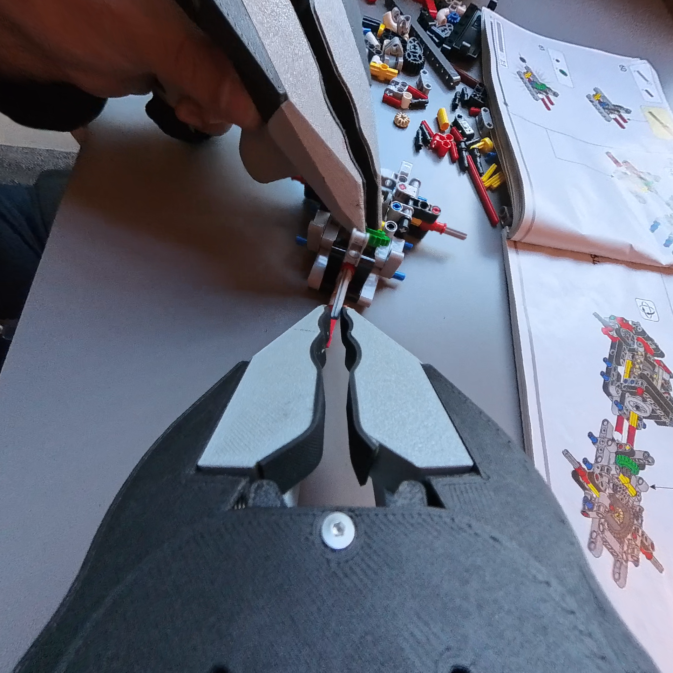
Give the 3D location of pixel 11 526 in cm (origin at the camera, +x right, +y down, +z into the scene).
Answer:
(-14.1, 8.2, 12.2)

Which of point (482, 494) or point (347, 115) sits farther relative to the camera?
point (347, 115)

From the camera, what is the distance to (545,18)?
1.002ft

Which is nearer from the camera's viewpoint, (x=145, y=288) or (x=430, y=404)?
(x=430, y=404)

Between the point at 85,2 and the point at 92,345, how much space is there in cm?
14.5

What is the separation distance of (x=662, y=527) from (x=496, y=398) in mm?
109

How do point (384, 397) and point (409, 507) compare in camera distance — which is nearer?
point (409, 507)

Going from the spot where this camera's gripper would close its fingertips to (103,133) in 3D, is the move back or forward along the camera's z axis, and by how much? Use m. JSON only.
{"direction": "forward", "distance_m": 0.034}

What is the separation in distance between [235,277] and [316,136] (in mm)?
89

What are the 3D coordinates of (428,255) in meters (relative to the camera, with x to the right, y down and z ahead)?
(0.064, -0.056, 0.195)

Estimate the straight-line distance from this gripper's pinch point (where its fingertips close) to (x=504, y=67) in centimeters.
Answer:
28.8

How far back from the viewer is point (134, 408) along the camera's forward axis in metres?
0.14

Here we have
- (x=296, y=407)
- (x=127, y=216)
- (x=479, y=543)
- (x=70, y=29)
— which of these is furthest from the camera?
(x=127, y=216)

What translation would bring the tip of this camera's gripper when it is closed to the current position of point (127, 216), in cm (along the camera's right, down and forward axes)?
(-12.7, -5.9, 2.0)

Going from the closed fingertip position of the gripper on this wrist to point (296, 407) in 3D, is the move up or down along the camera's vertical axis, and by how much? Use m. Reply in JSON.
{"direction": "down", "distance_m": 0.034}

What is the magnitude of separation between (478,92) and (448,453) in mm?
309

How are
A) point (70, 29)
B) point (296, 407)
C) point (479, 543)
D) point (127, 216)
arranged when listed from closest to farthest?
1. point (479, 543)
2. point (296, 407)
3. point (70, 29)
4. point (127, 216)

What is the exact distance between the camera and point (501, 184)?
223 millimetres

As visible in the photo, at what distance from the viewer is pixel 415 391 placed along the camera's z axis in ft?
0.28

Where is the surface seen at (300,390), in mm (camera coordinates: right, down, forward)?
(-11, 16, 84)

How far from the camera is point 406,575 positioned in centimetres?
4.5

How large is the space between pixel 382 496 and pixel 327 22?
21.5 cm

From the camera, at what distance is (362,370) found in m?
0.09

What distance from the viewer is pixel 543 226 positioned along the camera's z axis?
19.2cm

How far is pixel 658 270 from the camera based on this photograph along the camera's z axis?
0.702 feet

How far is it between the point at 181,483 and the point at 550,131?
342 mm

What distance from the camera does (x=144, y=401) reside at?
0.472 ft
